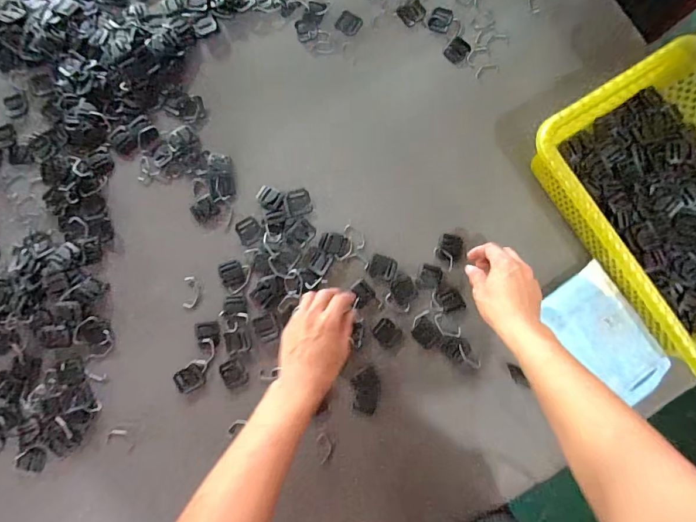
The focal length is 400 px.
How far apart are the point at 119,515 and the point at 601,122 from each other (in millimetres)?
803

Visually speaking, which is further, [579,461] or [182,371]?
[182,371]

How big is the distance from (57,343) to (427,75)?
61.7 cm

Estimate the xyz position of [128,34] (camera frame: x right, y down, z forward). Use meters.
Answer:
(-0.309, -0.318, 0.570)

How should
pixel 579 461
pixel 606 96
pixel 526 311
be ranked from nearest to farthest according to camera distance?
pixel 579 461
pixel 526 311
pixel 606 96

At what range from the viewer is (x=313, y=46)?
0.58m

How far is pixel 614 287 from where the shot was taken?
51.0cm

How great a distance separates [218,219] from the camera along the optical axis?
0.55 m

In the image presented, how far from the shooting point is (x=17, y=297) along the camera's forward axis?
520mm

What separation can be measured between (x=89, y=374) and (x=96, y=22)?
0.49 metres

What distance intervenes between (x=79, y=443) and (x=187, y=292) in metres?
0.23

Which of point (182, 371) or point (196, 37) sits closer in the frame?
point (182, 371)

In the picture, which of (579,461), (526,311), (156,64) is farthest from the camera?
(156,64)

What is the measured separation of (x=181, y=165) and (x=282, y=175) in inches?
5.51

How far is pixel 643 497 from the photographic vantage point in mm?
261

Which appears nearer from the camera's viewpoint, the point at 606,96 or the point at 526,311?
the point at 526,311

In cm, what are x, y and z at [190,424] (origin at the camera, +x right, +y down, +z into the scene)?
(-20.0, 20.7, 50.8)

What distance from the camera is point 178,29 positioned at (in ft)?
1.89

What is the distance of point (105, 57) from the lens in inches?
22.14

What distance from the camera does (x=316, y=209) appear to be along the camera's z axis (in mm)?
548

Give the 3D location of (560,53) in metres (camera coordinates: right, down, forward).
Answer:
(0.308, -0.301, 0.586)

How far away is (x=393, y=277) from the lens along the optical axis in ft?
1.76

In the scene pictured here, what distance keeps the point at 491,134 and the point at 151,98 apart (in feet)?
1.56
